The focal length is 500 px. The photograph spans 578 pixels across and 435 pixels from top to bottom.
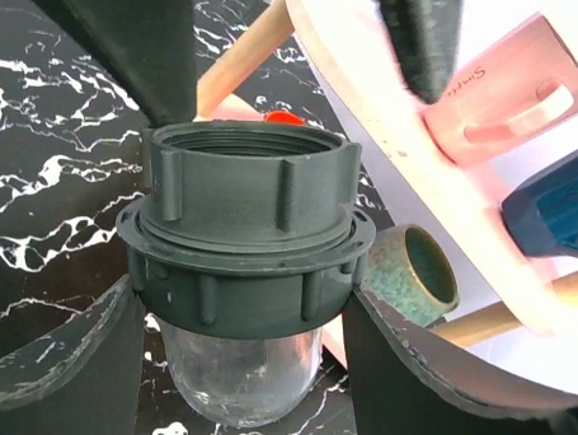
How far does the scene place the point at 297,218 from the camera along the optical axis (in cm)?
11.2

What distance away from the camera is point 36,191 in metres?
0.350

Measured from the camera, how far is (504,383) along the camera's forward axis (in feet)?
0.252

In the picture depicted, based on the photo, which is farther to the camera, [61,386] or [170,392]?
[170,392]

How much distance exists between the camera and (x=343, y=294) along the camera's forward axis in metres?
0.125

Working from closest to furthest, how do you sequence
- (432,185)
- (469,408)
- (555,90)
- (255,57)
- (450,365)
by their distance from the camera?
(469,408) → (450,365) → (555,90) → (432,185) → (255,57)

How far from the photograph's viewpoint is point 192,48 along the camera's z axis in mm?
163

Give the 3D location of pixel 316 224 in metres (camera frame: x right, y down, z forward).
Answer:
(0.006, 0.002, 0.117)

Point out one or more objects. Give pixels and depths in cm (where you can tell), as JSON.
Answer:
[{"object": "clear fitting", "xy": [243, 377]}, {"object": "dark collar", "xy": [249, 216], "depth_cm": 10.9}]

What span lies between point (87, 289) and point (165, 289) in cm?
25.8

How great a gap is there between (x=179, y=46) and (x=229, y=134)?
37mm

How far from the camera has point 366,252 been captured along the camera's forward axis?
0.129 m

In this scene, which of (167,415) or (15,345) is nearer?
(15,345)

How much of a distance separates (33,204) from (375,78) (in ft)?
0.898

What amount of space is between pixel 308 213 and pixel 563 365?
27.01 inches

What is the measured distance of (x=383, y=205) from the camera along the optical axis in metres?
0.777

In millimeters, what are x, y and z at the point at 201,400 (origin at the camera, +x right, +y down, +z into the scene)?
(-24, 50, 133)

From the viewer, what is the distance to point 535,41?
14.36 inches
